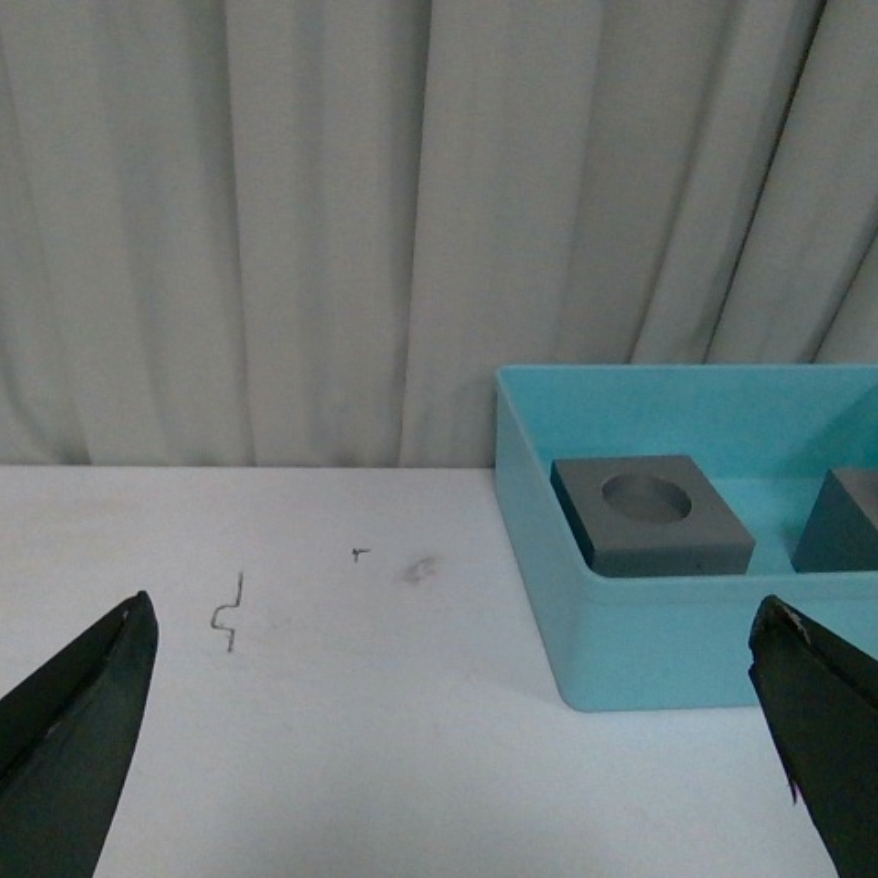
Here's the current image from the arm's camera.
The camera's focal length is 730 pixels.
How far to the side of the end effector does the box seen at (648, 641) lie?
Right by 127mm
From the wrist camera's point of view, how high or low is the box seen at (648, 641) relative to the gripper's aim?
Down by 191mm
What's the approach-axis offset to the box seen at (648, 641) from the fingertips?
185mm
